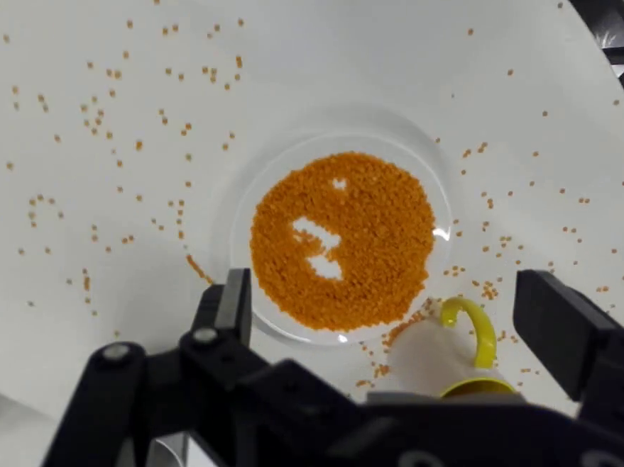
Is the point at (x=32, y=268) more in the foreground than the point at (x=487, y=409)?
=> no
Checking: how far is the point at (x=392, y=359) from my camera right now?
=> 17.3 inches
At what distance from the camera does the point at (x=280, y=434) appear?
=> 3.3 inches
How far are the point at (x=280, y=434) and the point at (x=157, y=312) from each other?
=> 13.9 inches
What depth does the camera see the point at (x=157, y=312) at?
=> 16.2 inches
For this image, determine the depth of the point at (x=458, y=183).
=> 16.6 inches
